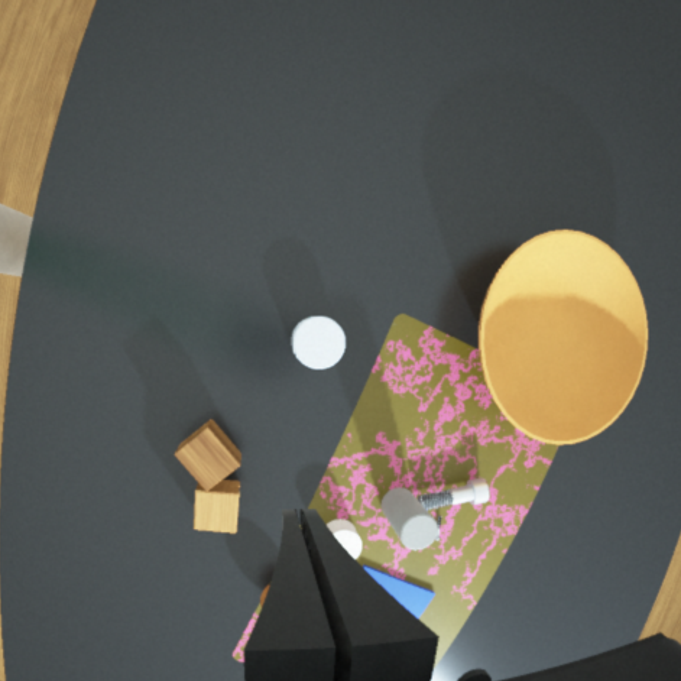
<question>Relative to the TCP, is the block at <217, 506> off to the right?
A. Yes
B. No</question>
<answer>B</answer>
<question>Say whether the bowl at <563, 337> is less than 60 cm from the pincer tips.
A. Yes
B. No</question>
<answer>A</answer>
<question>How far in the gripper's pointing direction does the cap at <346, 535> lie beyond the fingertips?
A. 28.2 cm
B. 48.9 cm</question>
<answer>A</answer>
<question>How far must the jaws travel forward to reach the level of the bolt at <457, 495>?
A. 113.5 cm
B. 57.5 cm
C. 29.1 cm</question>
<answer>C</answer>
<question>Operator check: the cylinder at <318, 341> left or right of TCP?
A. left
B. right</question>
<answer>B</answer>
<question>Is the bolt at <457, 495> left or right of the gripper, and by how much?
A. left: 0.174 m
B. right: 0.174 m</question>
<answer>B</answer>
